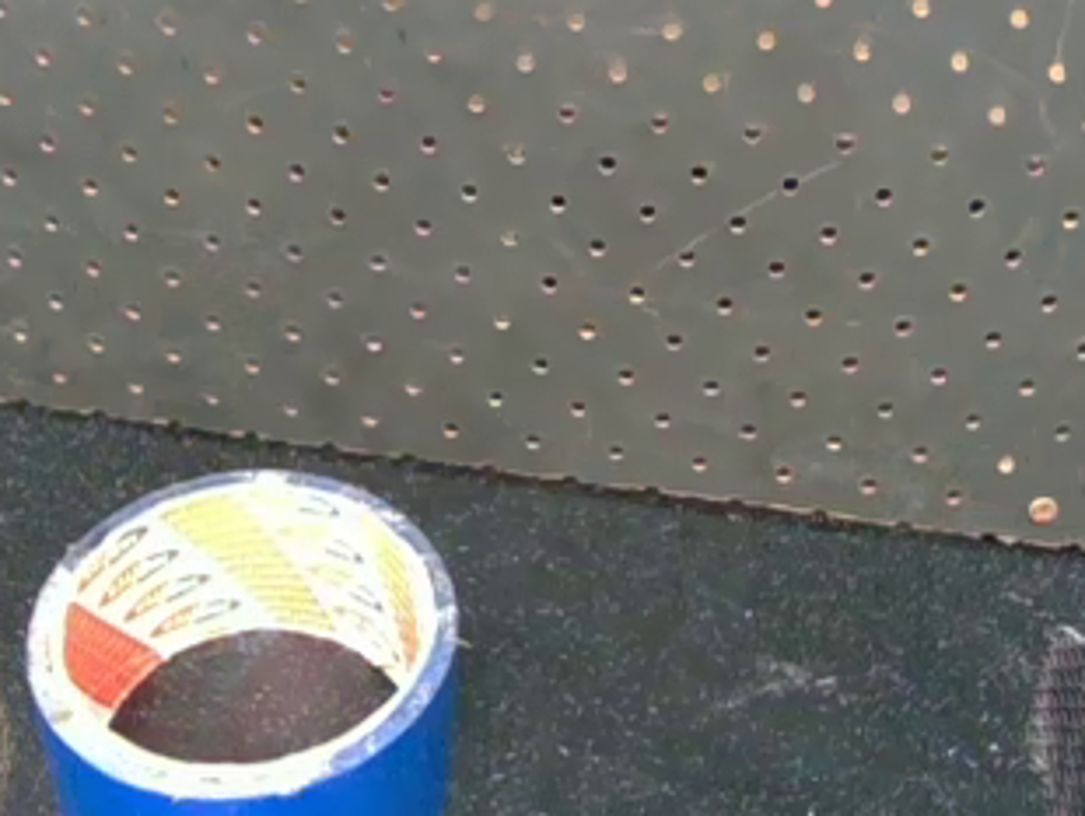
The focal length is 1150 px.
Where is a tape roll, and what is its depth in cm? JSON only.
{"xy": [253, 600], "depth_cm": 30.2}
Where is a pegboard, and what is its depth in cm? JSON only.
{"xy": [890, 96], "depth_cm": 30.4}
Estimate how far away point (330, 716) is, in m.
0.285
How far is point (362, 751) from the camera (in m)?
0.232
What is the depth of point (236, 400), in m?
0.370
